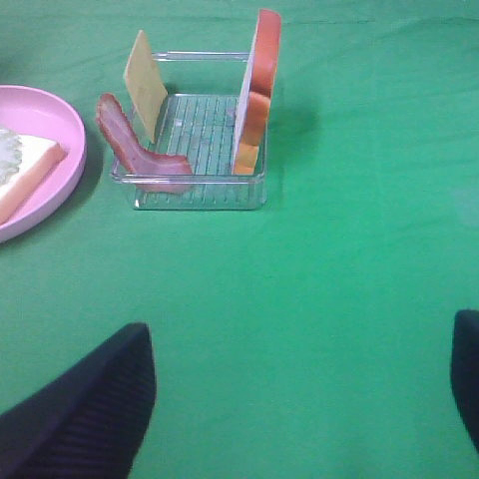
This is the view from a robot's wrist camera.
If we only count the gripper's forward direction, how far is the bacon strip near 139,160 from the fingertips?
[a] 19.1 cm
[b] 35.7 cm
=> [b] 35.7 cm
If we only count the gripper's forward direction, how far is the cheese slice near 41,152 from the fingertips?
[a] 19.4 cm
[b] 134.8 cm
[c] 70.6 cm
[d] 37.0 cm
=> [d] 37.0 cm
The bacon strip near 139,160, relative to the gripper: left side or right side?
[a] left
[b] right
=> [a] left
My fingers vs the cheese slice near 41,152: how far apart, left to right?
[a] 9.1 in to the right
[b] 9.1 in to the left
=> [b] 9.1 in to the left
